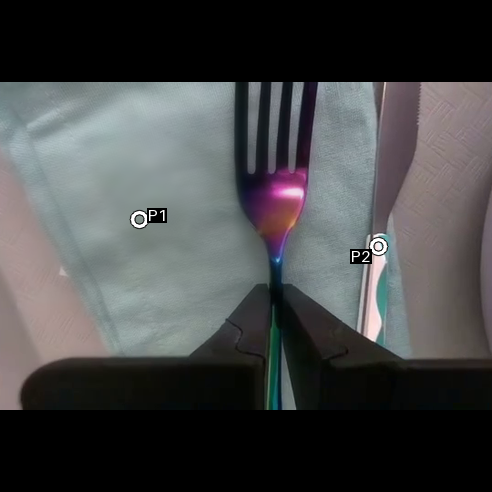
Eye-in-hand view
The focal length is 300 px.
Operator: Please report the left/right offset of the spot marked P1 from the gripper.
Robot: 5.2 cm left.
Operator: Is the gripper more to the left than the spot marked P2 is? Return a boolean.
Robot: True
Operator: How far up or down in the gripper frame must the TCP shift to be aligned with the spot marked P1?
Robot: 2.8 cm up.
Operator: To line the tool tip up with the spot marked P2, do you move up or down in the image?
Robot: Up.
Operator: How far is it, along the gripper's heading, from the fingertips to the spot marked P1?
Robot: 1.2 cm.
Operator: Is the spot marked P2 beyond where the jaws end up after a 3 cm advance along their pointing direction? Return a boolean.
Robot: False
